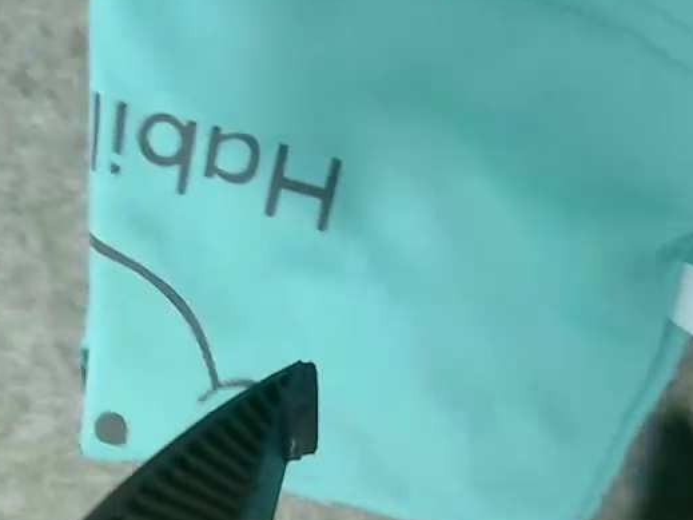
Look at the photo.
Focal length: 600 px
Guess how far the teal shirt at 453,163 is from the lens. I need it in metres.
Roughly 0.162m.
From this vantage point, how far off is pixel 569,175? I need it in metres.
Roughly 0.160m.
Figure out whether pixel 182,374 or pixel 496,211 is nearer the camera.
Pixel 496,211.
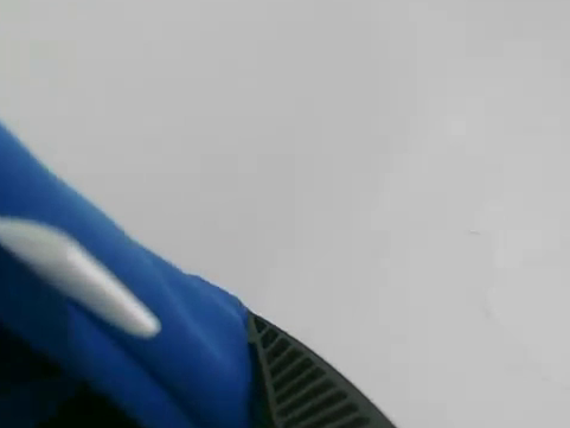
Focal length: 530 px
Guess how far pixel 463,310 is from the lens. I need it in metres.
Roughly 0.410m.
From this vantage point, how far off is pixel 478,402? I need it in metres.
Roughly 0.399m.
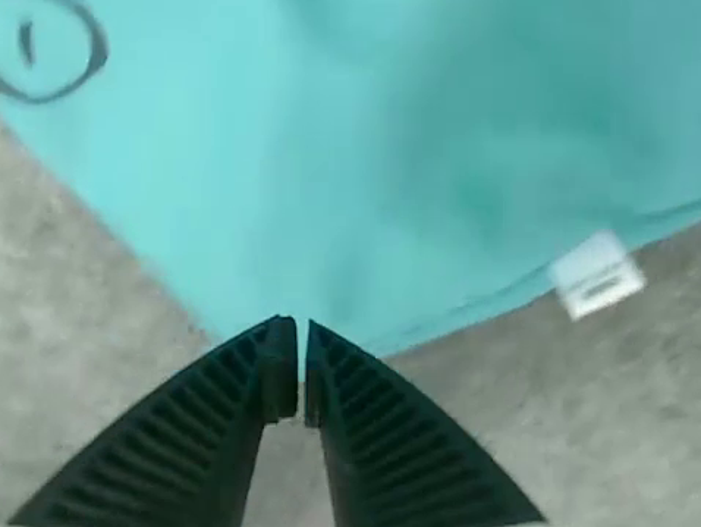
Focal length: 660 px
Guess how far the teal shirt at 373,97 is from the lens. I need it in metres.
Roughly 0.156m.
From this vantage point, how far off is pixel 160,332? I need it in metres.
Roughly 0.202m.
